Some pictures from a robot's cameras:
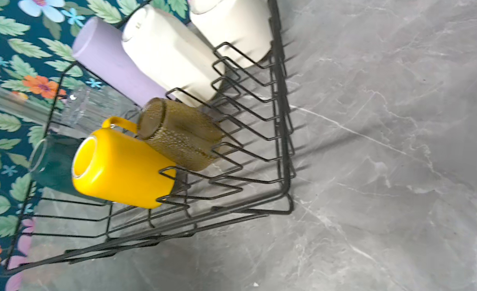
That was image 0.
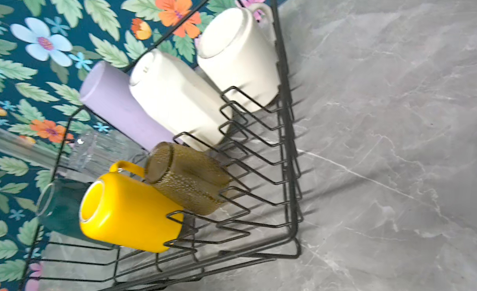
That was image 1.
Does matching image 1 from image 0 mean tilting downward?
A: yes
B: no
B
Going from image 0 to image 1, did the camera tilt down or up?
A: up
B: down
A
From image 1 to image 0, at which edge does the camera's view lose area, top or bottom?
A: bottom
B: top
B
